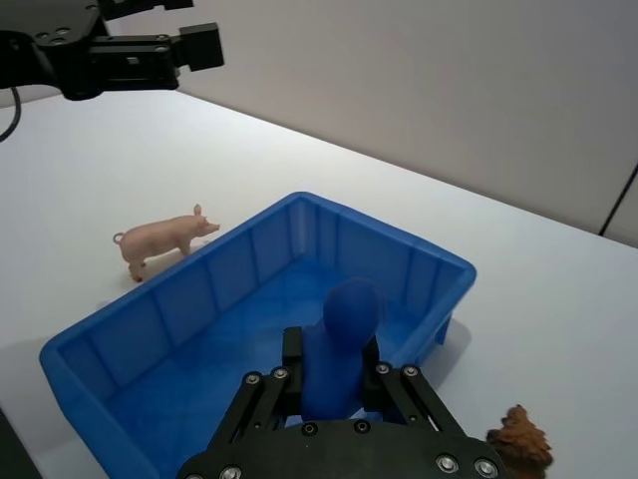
From where the picture was taken, the surface at [272, 127] is about 663 millimeters away.
In camera coordinates, the brown doll @ [518, 435] has a depth of 195 millimeters.
When the surface at [593, 322] and the surface at [388, 61] are compared by camera distance, the farther is the surface at [388, 61].
Measured from the camera, the surface at [159, 176] sits behind the surface at [295, 456] by 444 millimeters.
